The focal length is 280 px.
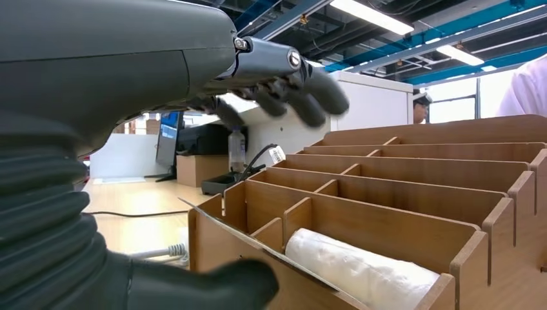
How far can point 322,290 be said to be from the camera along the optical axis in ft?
0.336

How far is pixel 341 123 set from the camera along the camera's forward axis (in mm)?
446

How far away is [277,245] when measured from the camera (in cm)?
17.2

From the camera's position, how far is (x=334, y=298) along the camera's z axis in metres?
0.097
